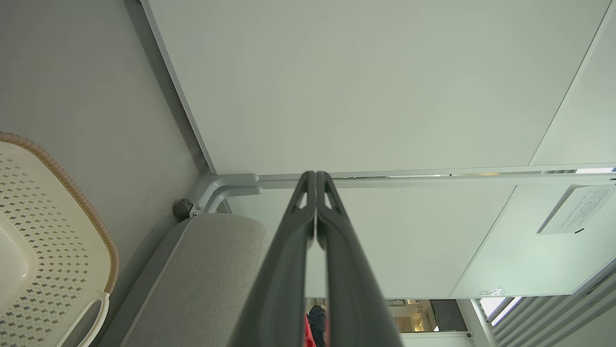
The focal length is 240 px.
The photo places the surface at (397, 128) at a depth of 56.8cm.
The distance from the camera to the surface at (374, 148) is 60.9cm.
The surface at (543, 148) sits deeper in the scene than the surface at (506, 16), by 16.0cm.
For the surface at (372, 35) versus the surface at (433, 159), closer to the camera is the surface at (372, 35).
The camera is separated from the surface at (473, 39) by 44.0cm.
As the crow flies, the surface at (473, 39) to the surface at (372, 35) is 19.1cm.
